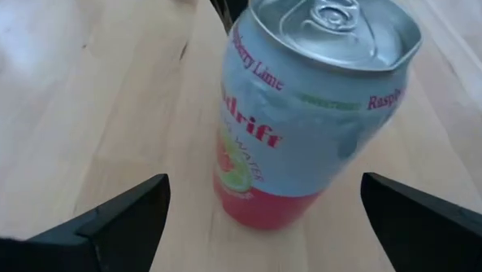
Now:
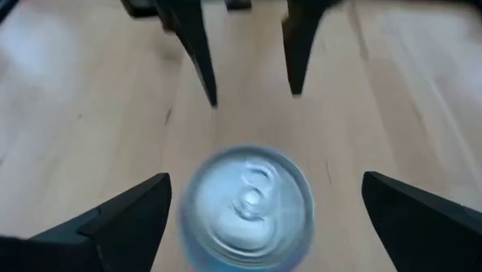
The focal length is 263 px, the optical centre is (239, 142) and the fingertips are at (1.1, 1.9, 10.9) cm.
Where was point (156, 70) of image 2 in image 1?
[169, 10]
